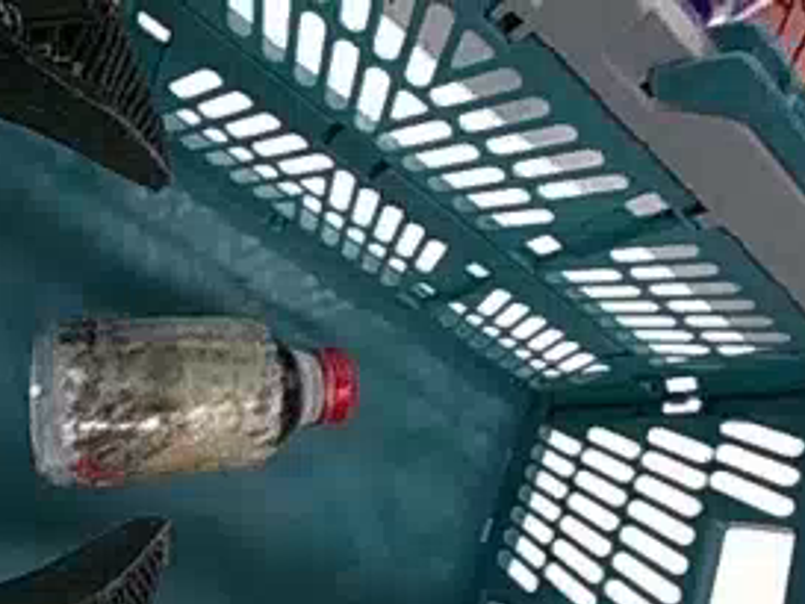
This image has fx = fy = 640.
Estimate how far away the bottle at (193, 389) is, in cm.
25.5
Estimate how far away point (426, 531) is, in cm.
38.0
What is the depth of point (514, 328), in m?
0.357
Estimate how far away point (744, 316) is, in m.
0.265
